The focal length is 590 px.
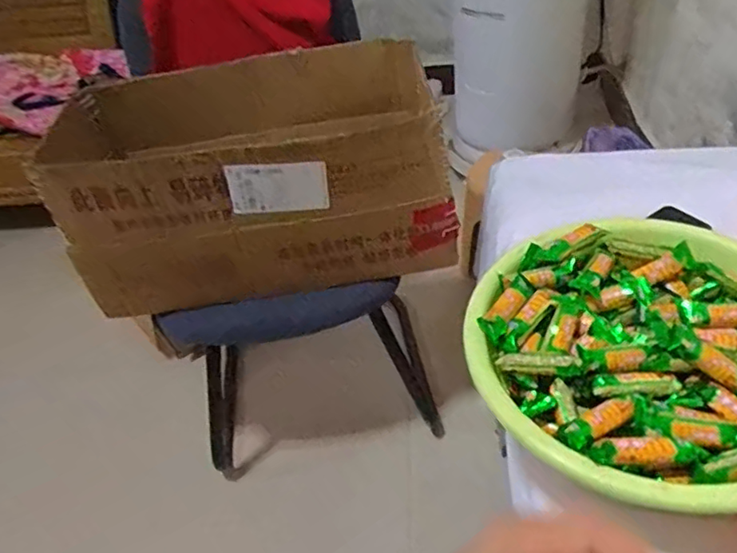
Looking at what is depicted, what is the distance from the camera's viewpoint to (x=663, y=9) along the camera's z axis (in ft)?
5.078

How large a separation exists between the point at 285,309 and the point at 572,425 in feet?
1.789

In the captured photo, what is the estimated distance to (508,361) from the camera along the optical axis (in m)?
0.531

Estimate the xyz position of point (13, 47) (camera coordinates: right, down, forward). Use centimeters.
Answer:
(-117.4, -76.1, 205.6)

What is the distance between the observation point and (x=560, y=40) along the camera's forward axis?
5.118 ft

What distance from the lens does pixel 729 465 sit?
0.447m

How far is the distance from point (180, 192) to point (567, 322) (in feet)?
1.693

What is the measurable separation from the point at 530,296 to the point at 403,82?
1.809 ft

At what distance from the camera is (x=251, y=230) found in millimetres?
844

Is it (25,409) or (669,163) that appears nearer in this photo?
(669,163)

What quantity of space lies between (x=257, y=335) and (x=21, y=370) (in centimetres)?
80.8

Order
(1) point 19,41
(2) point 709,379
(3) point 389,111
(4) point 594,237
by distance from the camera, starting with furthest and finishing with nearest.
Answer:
(1) point 19,41 → (3) point 389,111 → (4) point 594,237 → (2) point 709,379

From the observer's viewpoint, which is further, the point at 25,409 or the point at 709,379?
the point at 25,409

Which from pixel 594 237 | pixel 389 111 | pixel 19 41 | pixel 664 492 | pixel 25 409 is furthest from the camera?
pixel 19 41

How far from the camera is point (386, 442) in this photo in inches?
47.65

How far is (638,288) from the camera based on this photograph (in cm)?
57.7

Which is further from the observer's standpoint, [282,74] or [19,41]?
[19,41]

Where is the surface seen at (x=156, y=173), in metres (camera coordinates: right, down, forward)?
(-0.270, -0.132, 0.780)

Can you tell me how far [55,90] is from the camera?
6.191ft

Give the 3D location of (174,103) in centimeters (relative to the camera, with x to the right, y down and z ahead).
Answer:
(-30.2, -27.0, 95.1)

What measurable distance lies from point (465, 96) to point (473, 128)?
0.112 meters

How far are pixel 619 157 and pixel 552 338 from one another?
52.8 centimetres

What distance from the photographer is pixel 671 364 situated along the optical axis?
0.509 metres
